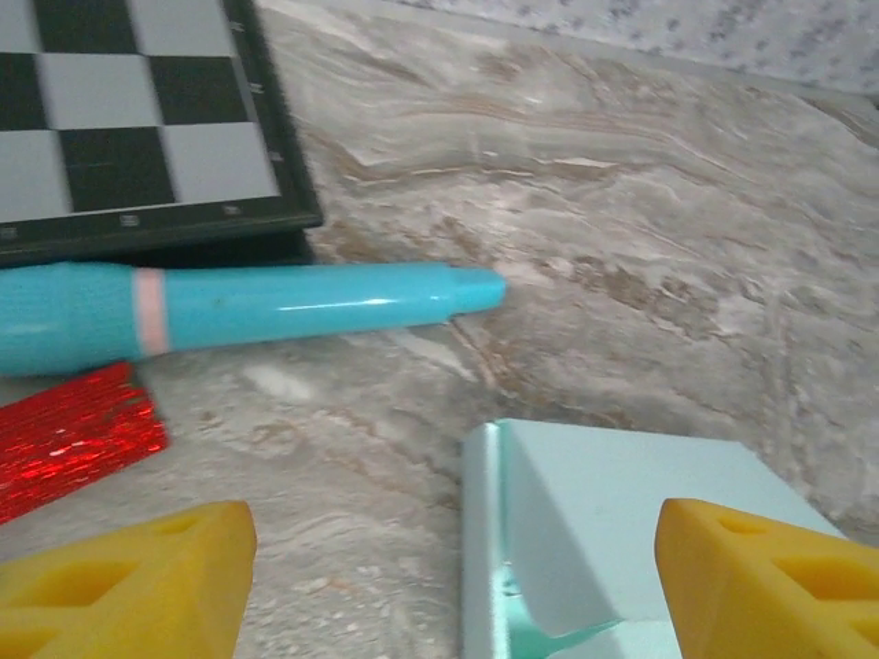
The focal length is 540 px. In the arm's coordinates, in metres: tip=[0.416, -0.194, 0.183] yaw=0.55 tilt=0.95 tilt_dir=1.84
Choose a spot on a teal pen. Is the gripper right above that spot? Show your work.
Teal pen: at (72, 316)
Where the gripper would land: (315, 565)
Offset right in the image ~ -0.103 m
Offset up in the image ~ 0.079 m
Image right, in the arm's axes = (cos(yaw), sin(yaw)) = (cos(0.55), sin(0.55)) = (0.853, 0.523)
Image up, in the arm's axes = (-sin(yaw), cos(yaw)) = (-0.523, 0.853)
Move = offset right * image right + offset up * image up = -0.103 * (0.853, 0.523) + 0.079 * (-0.523, 0.853) = (-0.129, 0.014) m
Target = tip + move = (0.416, -0.194) + (-0.129, 0.014) = (0.287, -0.180) m
Length of the move = sqrt((-0.129)**2 + 0.014**2) = 0.130 m
Lined up (within 0.02 m)? 0.130 >= 0.02, so no
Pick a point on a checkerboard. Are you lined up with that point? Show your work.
Checkerboard: at (144, 126)
Where the gripper would land: (315, 565)
Offset right in the image ~ -0.099 m
Offset up in the image ~ 0.171 m
Image right, in the arm's axes = (cos(yaw), sin(yaw)) = (cos(0.55), sin(0.55)) = (0.853, 0.523)
Image up, in the arm's axes = (-sin(yaw), cos(yaw)) = (-0.523, 0.853)
Move = offset right * image right + offset up * image up = -0.099 * (0.853, 0.523) + 0.171 * (-0.523, 0.853) = (-0.174, 0.094) m
Target = tip + move = (0.416, -0.194) + (-0.174, 0.094) = (0.242, -0.100) m
Length of the move = sqrt((-0.174)**2 + 0.094**2) = 0.198 m
Lined up (within 0.02 m)? 0.198 >= 0.02, so no
